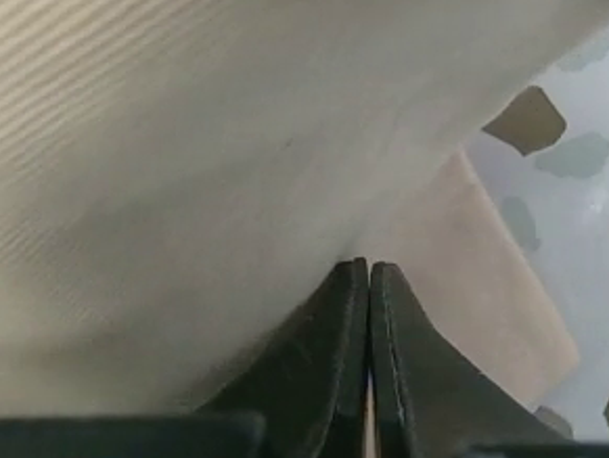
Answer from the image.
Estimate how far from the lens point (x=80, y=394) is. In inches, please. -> about 4 in
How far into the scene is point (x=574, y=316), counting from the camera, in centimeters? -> about 18 cm
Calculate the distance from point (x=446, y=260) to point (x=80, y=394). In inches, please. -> about 4 in
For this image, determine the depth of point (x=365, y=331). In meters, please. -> about 0.11 m
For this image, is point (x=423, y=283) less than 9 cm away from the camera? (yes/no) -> no
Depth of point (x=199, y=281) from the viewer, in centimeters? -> about 9 cm
